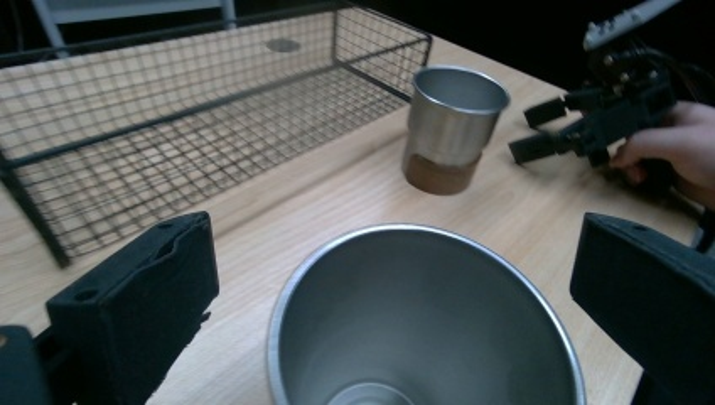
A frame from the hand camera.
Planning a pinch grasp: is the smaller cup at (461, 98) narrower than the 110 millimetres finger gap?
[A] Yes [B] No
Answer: A
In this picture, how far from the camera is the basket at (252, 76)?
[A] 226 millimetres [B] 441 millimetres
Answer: B
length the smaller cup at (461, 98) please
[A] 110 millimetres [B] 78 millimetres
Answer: A
